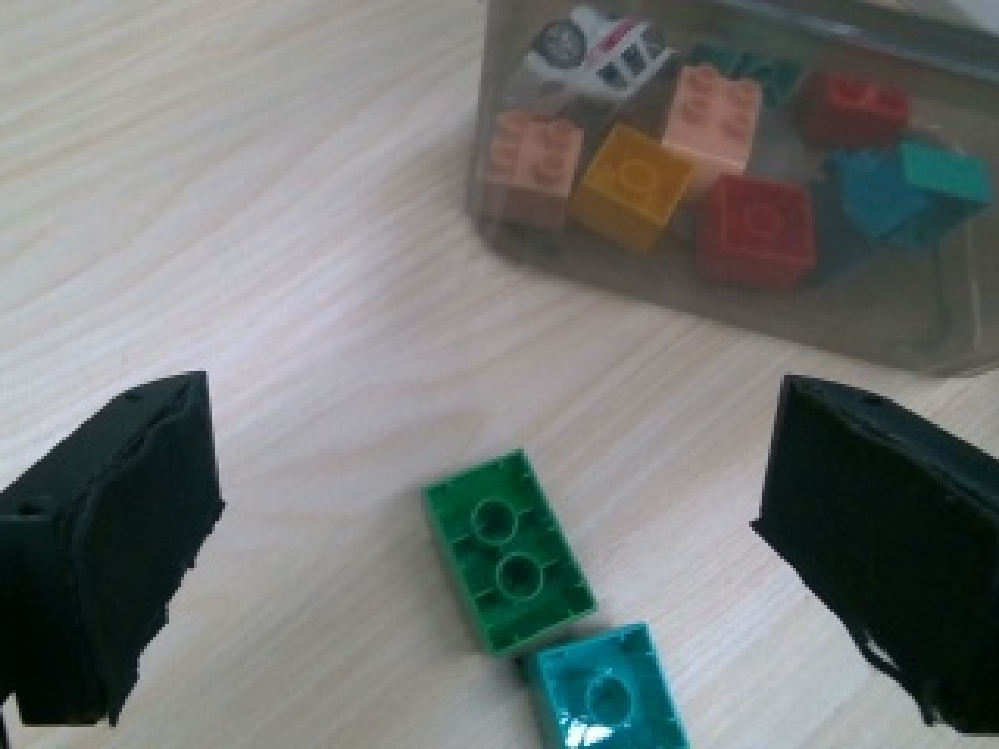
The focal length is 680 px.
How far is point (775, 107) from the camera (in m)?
0.143
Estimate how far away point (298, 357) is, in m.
0.224
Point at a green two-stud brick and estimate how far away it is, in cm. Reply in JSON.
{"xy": [507, 550], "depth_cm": 19.4}
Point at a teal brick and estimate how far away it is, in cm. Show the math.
Pixel: (600, 691)
Opposite edges: (539, 719), (665, 683)
Apparent span = √((665 - 539)² + (719 - 683)²) = 131 px
Real span ≈ 3.4 cm
Distance = focal length × real span / apparent span = 680 × 3.4 / 131 = 17.6 cm
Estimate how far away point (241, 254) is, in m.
0.236
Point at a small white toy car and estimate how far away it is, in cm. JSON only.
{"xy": [588, 51], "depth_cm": 14.4}
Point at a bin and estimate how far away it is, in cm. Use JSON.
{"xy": [707, 313], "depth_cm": 24.1}
